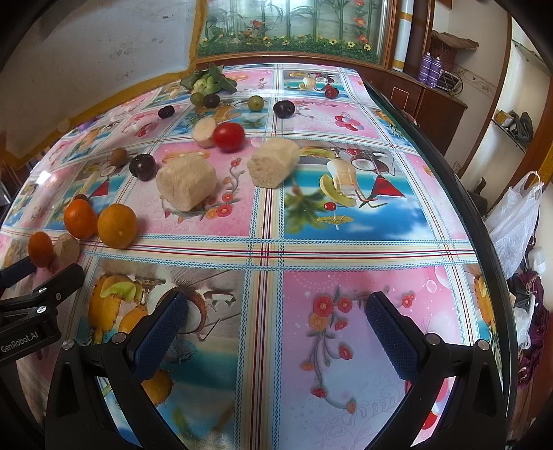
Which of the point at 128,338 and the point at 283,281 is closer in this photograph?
the point at 128,338

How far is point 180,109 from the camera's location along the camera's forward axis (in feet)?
0.946

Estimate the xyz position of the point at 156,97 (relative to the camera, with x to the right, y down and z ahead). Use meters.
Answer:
(-0.273, -0.306, 0.361)

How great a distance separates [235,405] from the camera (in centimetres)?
7.8

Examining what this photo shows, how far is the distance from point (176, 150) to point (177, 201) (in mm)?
107

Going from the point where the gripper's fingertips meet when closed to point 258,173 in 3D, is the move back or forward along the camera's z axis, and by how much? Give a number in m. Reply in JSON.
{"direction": "forward", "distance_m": 0.028}

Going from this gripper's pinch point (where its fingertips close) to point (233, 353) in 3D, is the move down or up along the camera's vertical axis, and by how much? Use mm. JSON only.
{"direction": "down", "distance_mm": 27}

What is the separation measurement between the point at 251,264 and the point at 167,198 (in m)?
0.077

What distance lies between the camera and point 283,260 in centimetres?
12.9

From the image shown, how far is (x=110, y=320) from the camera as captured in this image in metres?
0.099

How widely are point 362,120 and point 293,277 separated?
25.8 centimetres

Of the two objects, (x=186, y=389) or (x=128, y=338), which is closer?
(x=128, y=338)

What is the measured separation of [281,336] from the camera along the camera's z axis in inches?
4.00

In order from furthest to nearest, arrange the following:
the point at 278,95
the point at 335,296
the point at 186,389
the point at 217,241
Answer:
1. the point at 278,95
2. the point at 217,241
3. the point at 335,296
4. the point at 186,389

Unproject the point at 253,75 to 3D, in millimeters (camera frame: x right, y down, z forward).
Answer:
(-45, -328, 362)

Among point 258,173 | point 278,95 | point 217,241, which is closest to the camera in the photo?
point 217,241

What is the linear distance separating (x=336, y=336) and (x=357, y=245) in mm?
63

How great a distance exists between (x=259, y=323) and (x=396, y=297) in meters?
0.084

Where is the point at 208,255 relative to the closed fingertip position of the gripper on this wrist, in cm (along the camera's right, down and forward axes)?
(-4.3, -2.1, 0.1)

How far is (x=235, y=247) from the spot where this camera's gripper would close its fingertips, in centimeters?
3.7

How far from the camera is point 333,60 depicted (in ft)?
2.797

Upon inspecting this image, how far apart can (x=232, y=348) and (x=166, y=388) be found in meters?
0.047

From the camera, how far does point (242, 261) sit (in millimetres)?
129

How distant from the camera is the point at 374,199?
6.32 inches

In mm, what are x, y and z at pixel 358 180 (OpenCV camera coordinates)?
(74, -45, 175)

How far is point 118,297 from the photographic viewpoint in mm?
109
